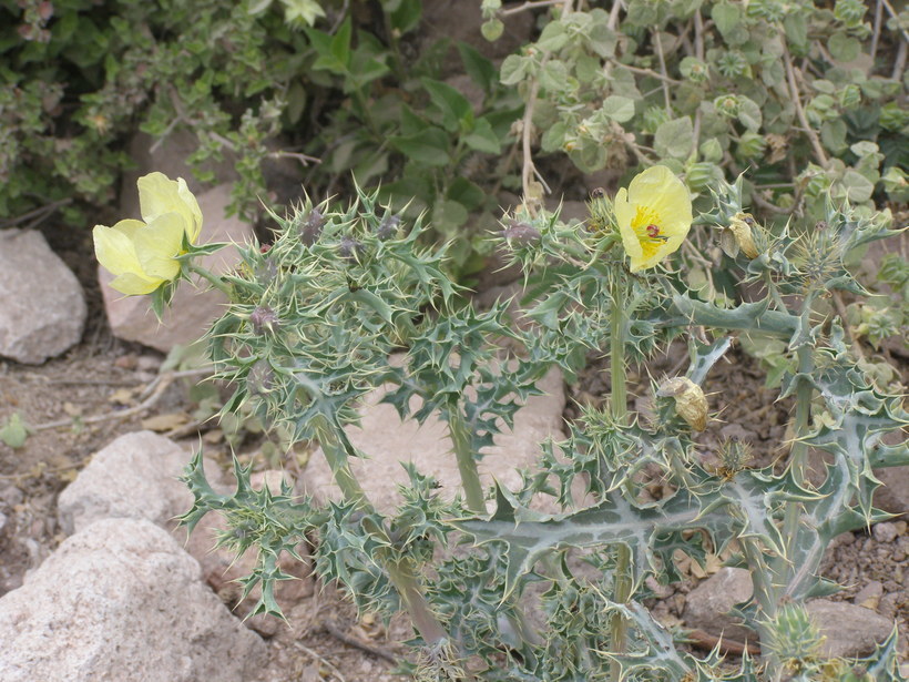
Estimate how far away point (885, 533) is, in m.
2.77
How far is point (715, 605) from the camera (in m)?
2.59
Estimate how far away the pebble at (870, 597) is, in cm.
261.3
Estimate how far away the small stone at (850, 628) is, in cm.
239.5
